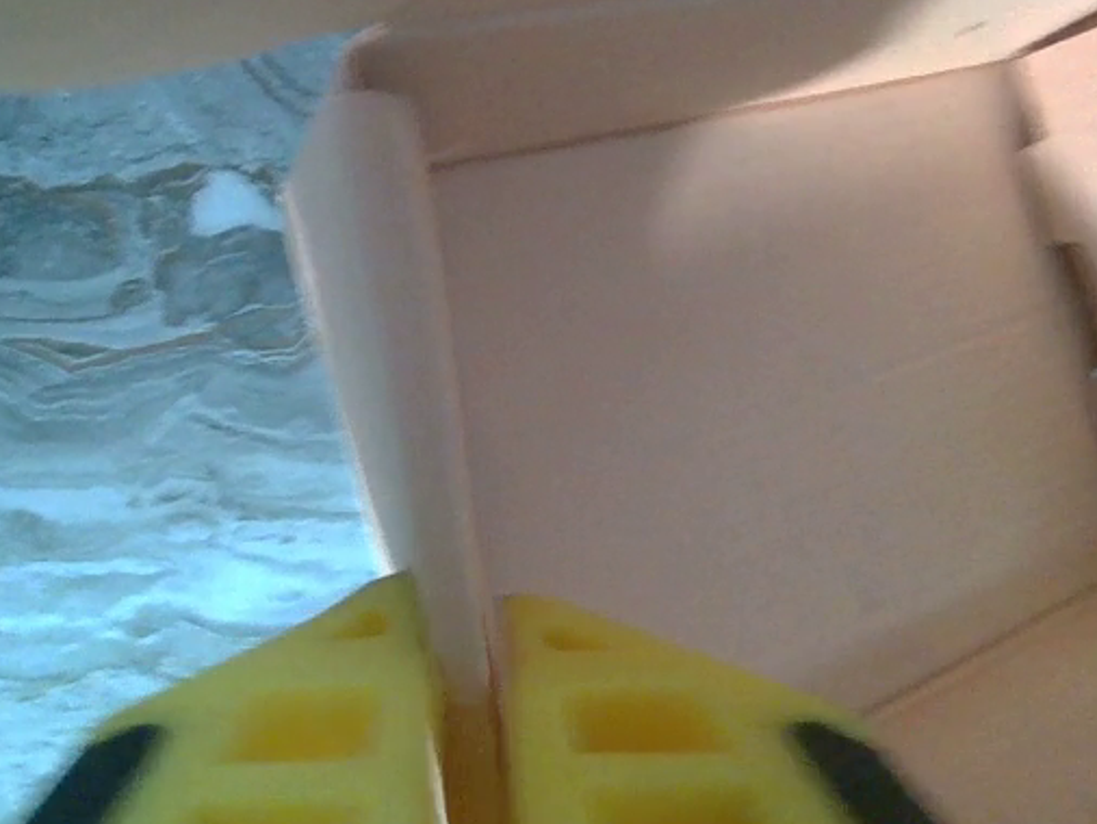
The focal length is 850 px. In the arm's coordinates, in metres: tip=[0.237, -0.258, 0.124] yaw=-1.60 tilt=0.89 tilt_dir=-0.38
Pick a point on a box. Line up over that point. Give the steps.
Box: at (718, 189)
Spot straight below the gripper: (280, 646)
Error right in the picture ≈ 0.046 m
Error up in the picture ≈ 0.068 m
Picture right, in the arm's axes = (cos(yaw), sin(yaw)) = (cos(-1.60), sin(-1.60)) = (-0.029, -1.000)
Picture up, in the arm's axes = (-sin(yaw), cos(yaw)) = (1.000, -0.029)
Move = error right × picture right + error up × picture up = 0.046 × (-0.029, -1.000) + 0.068 × (1.000, -0.029) = (0.067, -0.048) m
New position = tip + move = (0.237, -0.258) + (0.067, -0.048) = (0.304, -0.306) m
Length of the move = √(0.067² + (-0.048)²) = 0.082 m
Lined up before the move (within 0.02 m)? 0.082 ≥ 0.02, so no
